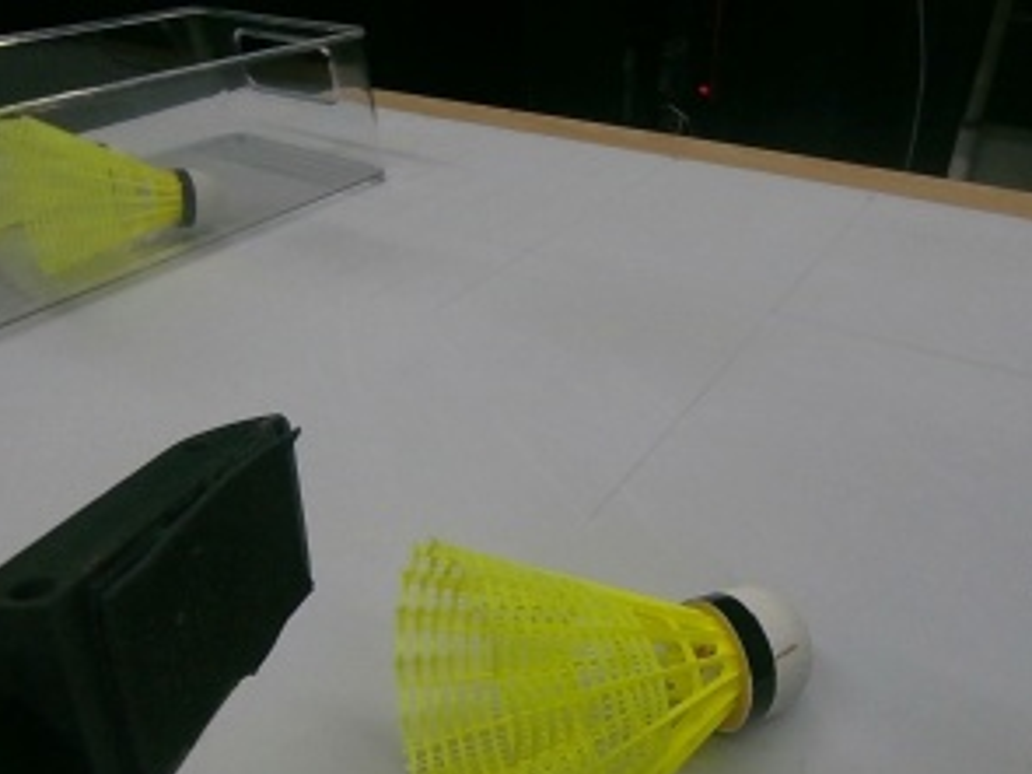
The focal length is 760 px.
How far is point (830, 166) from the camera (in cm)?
43.6
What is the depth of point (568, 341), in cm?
28.6
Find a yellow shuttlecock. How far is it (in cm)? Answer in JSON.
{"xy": [589, 691], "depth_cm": 11.6}
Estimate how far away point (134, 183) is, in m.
0.31
